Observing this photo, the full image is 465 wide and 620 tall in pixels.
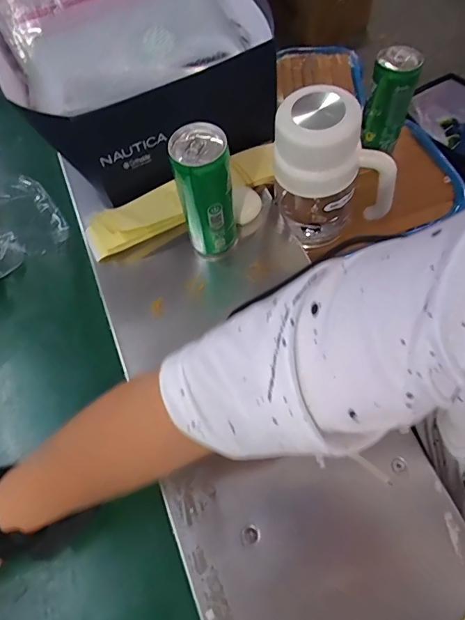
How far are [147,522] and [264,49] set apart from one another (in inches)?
21.17

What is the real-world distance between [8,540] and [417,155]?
2.088 feet

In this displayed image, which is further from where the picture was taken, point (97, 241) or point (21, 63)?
point (21, 63)

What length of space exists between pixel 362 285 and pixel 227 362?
0.289ft

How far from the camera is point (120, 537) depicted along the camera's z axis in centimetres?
40.9

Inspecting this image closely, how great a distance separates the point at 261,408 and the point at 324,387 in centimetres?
3.7

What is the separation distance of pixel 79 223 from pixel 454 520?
0.516 meters

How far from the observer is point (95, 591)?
14.96 inches

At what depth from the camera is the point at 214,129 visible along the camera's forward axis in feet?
1.281

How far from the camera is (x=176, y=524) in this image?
0.378 m

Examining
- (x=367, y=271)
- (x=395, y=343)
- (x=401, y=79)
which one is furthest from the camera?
(x=401, y=79)

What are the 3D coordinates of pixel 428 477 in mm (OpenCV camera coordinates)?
(177, 151, 377)

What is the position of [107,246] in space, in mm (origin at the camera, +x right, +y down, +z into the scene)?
(-148, -75, 496)

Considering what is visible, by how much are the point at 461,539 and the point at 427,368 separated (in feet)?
0.850

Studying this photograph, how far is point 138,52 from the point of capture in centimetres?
57.5

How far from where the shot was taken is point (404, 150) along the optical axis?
0.573 metres

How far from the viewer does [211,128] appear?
0.392 metres

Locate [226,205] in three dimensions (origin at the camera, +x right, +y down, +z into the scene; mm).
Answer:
(-6, -109, 435)

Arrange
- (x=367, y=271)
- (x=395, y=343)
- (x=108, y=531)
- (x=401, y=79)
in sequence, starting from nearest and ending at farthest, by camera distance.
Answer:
1. (x=395, y=343)
2. (x=367, y=271)
3. (x=108, y=531)
4. (x=401, y=79)

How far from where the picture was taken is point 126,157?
0.480m

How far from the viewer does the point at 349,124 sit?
0.426 metres

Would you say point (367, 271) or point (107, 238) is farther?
point (107, 238)

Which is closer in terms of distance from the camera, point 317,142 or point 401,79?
point 317,142
